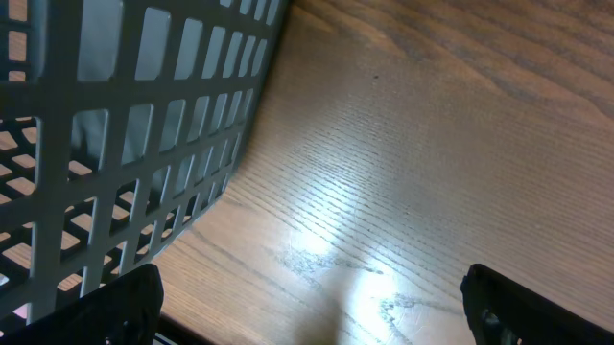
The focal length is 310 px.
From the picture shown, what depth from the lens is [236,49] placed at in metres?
0.18

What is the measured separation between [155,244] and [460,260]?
24.2 centimetres

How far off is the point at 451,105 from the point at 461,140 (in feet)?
0.09

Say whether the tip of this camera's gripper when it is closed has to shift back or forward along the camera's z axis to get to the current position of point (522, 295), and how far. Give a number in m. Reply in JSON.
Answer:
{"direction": "back", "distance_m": 0.024}

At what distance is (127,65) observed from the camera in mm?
105

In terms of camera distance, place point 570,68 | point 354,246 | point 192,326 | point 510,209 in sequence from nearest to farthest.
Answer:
point 570,68 → point 510,209 → point 354,246 → point 192,326

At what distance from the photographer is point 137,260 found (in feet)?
0.57

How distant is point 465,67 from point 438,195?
0.337 feet

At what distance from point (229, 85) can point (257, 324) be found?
0.922ft

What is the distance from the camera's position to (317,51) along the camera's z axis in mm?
261

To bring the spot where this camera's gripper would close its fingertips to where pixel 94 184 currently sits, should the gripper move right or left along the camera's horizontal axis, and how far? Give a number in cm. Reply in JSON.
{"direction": "left", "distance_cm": 7.8}

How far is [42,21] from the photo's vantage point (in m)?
0.08

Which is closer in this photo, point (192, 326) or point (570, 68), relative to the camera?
point (570, 68)

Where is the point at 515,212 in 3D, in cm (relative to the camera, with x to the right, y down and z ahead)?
(16.6, 3.2, 24.9)

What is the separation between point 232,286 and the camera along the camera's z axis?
35.2cm

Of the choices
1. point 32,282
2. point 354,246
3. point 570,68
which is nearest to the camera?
point 32,282

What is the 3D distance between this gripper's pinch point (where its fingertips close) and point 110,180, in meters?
0.09

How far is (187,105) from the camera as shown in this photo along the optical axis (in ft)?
0.50

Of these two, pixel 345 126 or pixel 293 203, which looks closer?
pixel 345 126

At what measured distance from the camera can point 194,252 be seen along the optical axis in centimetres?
35.5

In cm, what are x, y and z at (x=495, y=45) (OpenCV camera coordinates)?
(13.5, -9.3, 22.3)

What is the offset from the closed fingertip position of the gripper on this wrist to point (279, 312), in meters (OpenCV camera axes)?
(-0.032, 0.121, 0.248)

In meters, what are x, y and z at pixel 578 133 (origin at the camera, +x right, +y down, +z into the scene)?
(0.195, -0.029, 0.223)

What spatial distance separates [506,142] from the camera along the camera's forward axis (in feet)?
0.78

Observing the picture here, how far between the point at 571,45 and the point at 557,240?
0.15 meters

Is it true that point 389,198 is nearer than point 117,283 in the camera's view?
No

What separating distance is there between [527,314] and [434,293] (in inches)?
9.63
